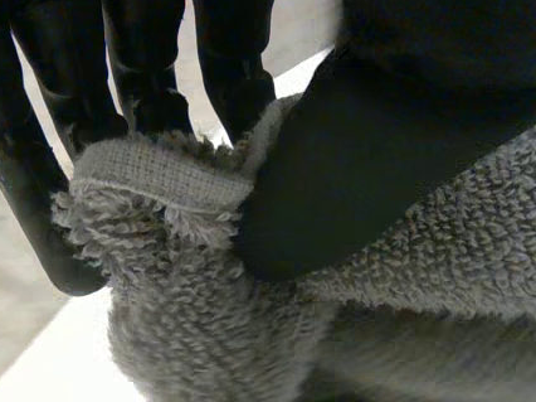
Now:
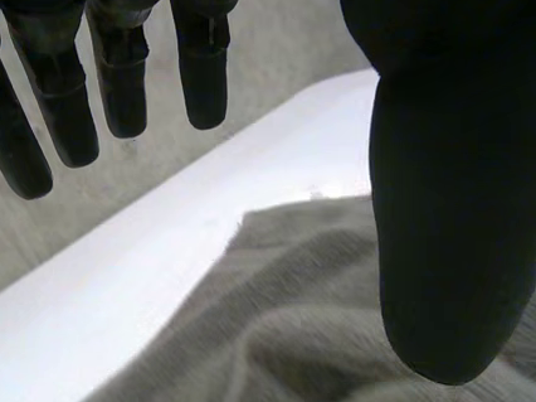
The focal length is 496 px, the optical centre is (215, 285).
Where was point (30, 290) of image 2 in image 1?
[26, 370]
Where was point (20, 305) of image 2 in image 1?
[19, 388]
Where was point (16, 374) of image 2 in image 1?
out of view
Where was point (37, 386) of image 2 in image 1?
out of view
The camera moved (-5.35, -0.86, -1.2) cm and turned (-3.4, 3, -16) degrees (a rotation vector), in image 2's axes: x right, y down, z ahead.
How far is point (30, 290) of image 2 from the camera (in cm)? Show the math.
In image 1: (26, 370)
Lens distortion: small
Corrected for the turn = (26, 370) rotated by (3.4, -3, 16) degrees = (-15, 282)
Parallax in x = -15 - 30 = -45 px
Pixels from centre = -15 - 215 = -230 px
Depth = (focal length · move right - pixels from centre · move ahead) / parallax = (496 · (-5.35) - (-230) · (-1.2)) / (-45) = (-2653.6 - 276) / (-45) = -2929.6 / (-45) = 65.1 cm
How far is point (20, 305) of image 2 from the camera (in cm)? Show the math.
In image 1: (19, 388)
Lens distortion: small
Corrected for the turn = (19, 388) rotated by (3.4, -3, 16) degrees = (-27, 298)
Parallax in x = -27 - 20 = -47 px
Pixels from centre = -27 - 215 = -242 px
Depth = (focal length · move right - pixels from centre · move ahead) / parallax = (496 · (-5.35) - (-242) · (-1.2)) / (-47) = (-2653.6 - 290.4) / (-47) = -2944 / (-47) = 62.6 cm
